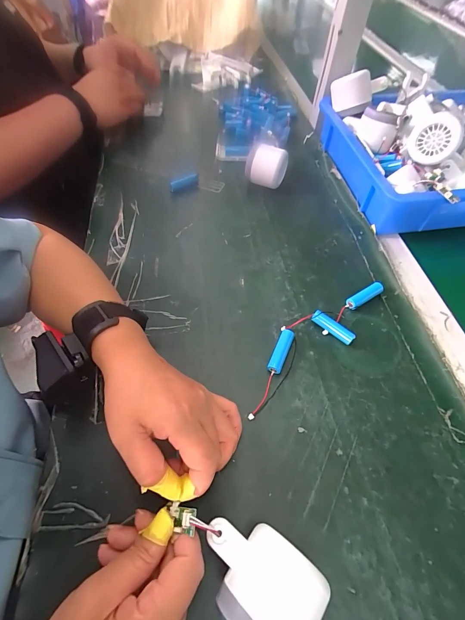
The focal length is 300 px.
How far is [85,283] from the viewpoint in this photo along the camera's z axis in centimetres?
29.9

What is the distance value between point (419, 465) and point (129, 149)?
633mm

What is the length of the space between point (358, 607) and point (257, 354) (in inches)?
8.15

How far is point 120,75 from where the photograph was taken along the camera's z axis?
531 millimetres

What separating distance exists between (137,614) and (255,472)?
0.410 ft

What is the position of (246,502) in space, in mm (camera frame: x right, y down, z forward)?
(11, 161, 256)

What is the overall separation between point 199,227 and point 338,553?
38.8 centimetres

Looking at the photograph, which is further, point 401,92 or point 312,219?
point 401,92

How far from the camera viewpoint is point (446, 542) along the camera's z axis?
0.249 meters

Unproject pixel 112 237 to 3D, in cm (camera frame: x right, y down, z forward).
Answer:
(-17.1, -10.4, 41.7)

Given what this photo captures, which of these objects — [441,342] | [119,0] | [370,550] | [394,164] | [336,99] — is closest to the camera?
[370,550]

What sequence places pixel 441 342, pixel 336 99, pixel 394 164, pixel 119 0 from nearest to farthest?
1. pixel 441 342
2. pixel 394 164
3. pixel 336 99
4. pixel 119 0

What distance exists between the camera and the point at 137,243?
1.350 ft

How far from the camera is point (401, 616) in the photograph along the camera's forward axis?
0.741 ft

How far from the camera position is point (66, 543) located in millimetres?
238

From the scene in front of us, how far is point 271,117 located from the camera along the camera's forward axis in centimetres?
56.6

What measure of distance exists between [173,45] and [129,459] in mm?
916

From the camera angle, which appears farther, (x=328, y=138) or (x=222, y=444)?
(x=328, y=138)

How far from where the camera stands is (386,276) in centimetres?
38.8

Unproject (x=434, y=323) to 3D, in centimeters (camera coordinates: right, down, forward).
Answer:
(23.5, 1.5, 35.4)

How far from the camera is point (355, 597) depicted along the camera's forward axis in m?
0.230

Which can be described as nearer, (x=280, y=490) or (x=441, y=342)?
(x=280, y=490)

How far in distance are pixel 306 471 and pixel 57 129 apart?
2.036ft
